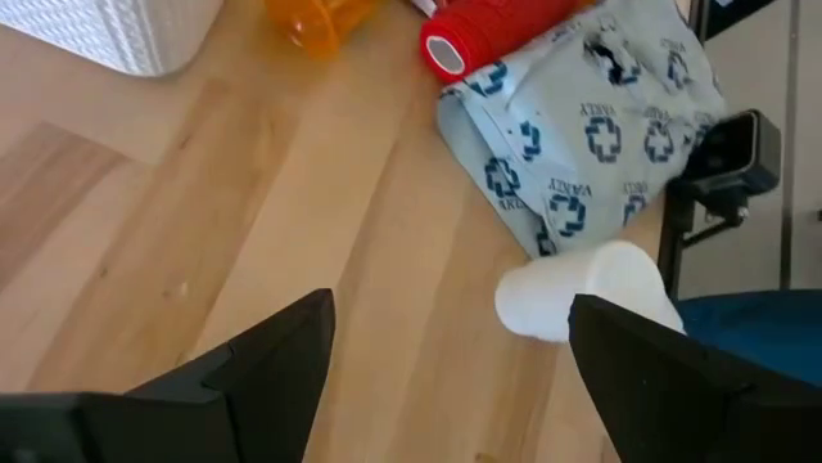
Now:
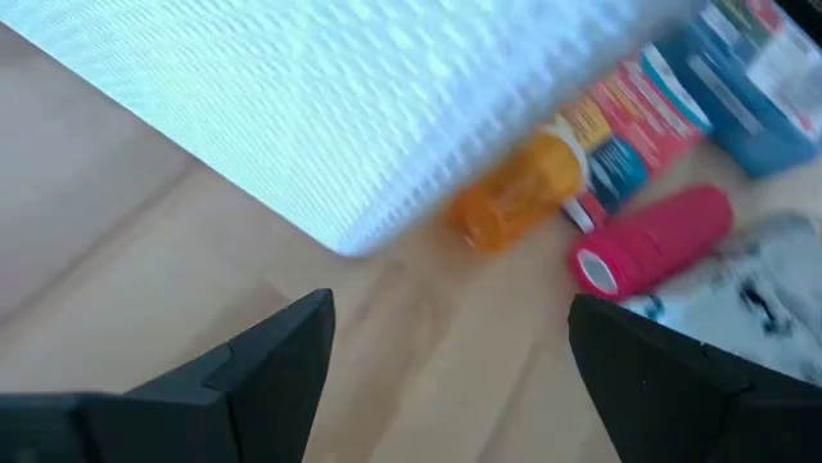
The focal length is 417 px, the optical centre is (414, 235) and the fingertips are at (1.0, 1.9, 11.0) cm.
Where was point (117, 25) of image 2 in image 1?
out of view
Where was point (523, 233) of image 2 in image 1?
[361, 26]
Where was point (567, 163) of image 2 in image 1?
out of view
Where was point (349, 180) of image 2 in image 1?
out of view
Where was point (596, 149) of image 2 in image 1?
out of view
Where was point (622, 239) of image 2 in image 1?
[464, 12]
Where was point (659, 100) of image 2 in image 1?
out of view
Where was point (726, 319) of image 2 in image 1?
[573, 74]
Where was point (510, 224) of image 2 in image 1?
[340, 18]
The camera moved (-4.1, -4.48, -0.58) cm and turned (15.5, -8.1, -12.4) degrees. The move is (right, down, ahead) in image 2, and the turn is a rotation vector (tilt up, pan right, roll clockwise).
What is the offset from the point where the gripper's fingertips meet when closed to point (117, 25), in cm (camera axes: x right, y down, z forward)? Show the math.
Match in image 1: out of view, so can't triangulate
Depth ≈ 14.3 cm
Right of the camera ≈ -10.3 cm
Down from the camera ≈ -7.3 cm
Offset = (right, down, depth) − fingertips = (-10.3, -7.3, 14.3) − (1.0, 1.9, 11.0) = (-11.3, -9.2, 3.3) cm
Would the fingertips close on that exact spot? no
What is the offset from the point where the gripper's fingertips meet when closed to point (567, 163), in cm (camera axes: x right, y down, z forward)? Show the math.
Match in image 1: out of view, so can't triangulate
Depth ≈ 22.0 cm
Right of the camera = (x − centre x) × depth / focal length = (567 − 414) × 22.0 / 417 = 8.1 cm
Down from the camera = (y − centre y) × depth / focal length = (163 − 235) × 22.0 / 417 = -3.8 cm
Offset = (right, down, depth) − fingertips = (8.1, -3.8, 22.0) − (1.0, 1.9, 11.0) = (7.1, -5.7, 11.0) cm
Would the fingertips close on that exact spot? no
